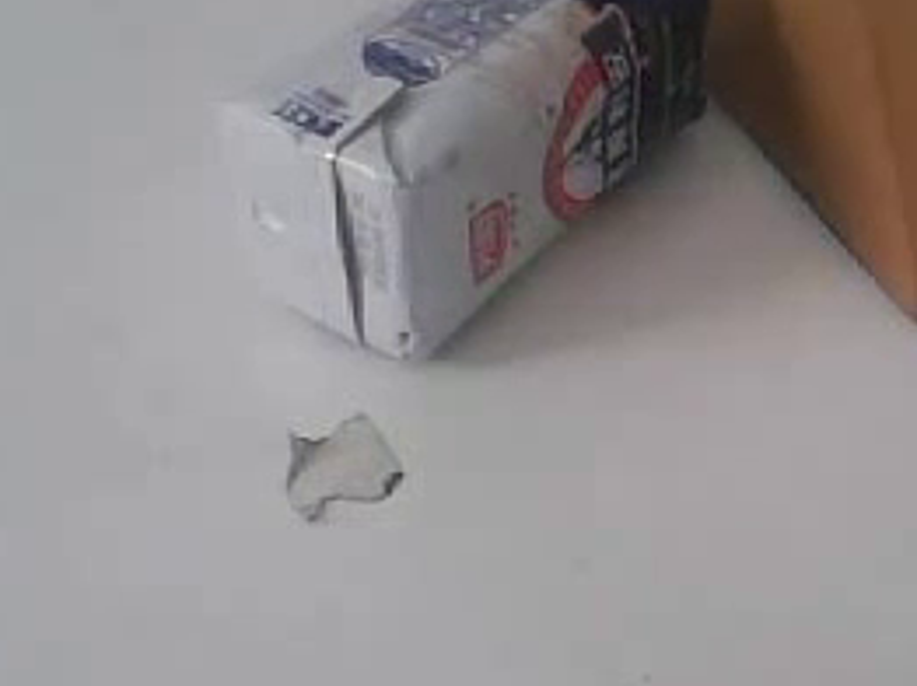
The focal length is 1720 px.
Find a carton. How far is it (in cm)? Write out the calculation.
Pixel: (467, 155)
Opposite edges: (400, 0), (565, 226)
Span in pixels = sqrt((565 - 400)^2 + (226 - 0)^2) = 280 px
True span: about 5.2 cm
Depth = focal length * true span / span in pixels = 1720 * 5.2 / 280 = 31.9 cm
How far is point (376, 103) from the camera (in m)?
0.303
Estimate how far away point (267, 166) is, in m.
0.306
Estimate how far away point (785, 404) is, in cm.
33.0
